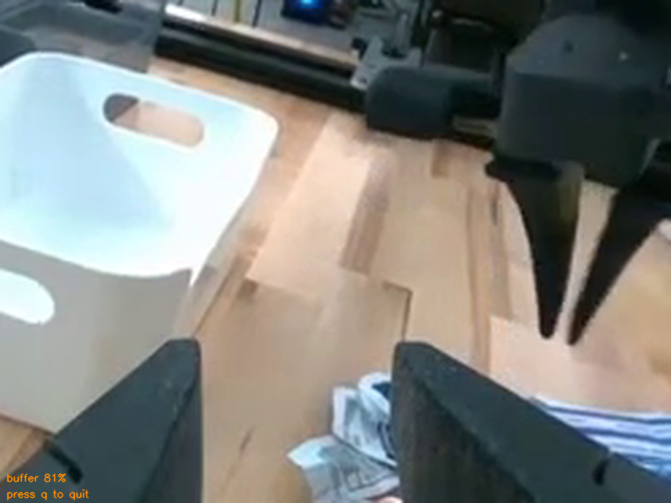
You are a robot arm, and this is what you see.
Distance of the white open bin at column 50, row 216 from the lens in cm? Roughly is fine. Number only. 44
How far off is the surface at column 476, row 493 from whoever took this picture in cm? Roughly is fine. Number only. 8
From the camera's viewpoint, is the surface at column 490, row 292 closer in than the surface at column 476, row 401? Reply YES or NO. NO
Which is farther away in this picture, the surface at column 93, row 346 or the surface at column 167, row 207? surface at column 167, row 207
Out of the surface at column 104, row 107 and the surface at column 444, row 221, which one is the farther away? surface at column 444, row 221
